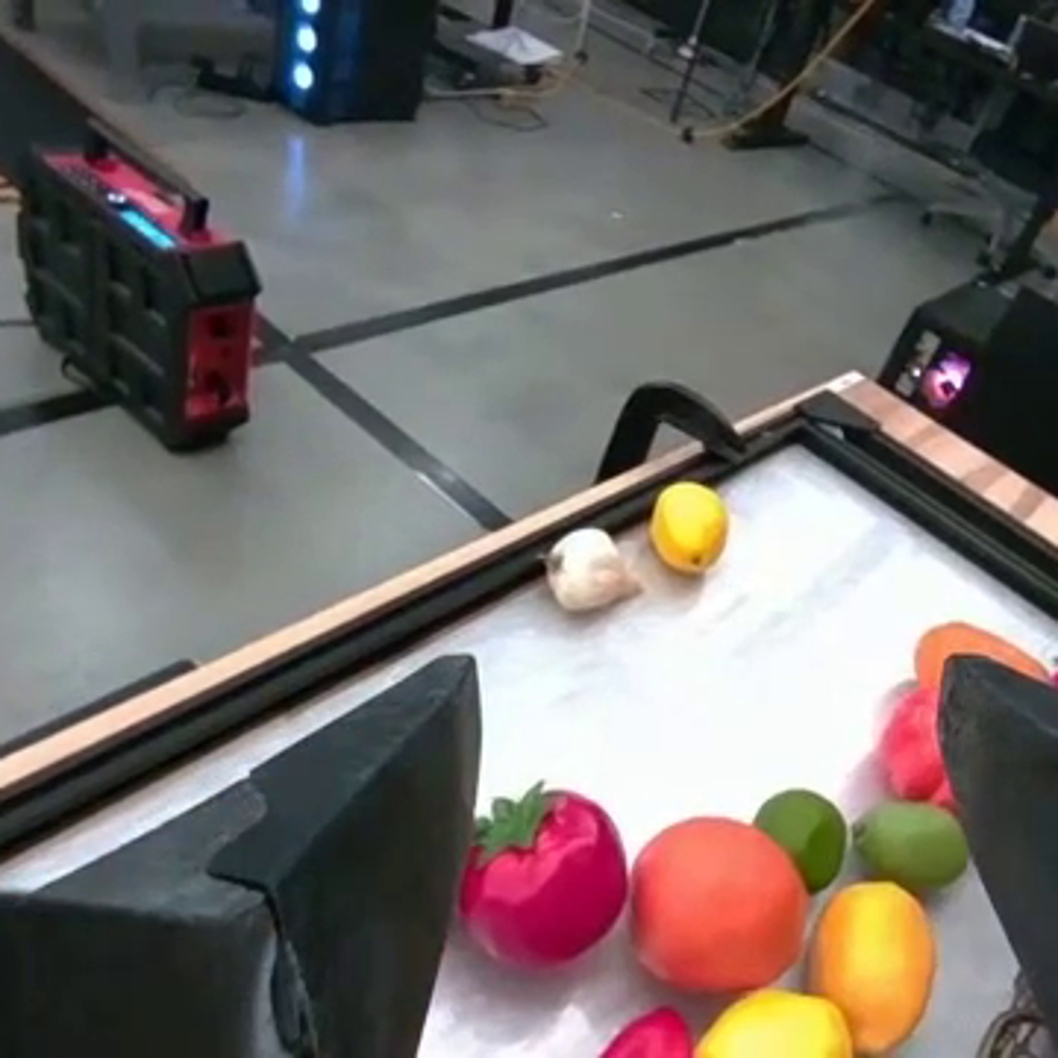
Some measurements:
<question>If a robot asked for the item further left, in the camera's view, chose wrongly, which did it take, the tomato at (545, 868) or the orange fruit at (721, 900)?</question>
<answer>the orange fruit</answer>
<question>With the camera turning leftward, would whatever is at the centre of the current view leave the shot later or earlier than the lemon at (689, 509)?</question>
<answer>later</answer>
<question>If this photo is mirrored horizontally, which side of the orange fruit at (721, 900) will the tomato at (545, 868) be on, left or right?</question>
<answer>right</answer>
<question>A helper must lay a rope straight from the camera to one object. Which requires the longest rope, the orange fruit at (721, 900) or the lemon?</question>
<answer>the lemon</answer>
<question>If this photo were placed immediately to the left of another photo, would the lemon be closer to the join than to this photo's outer edge?</question>
<answer>yes</answer>
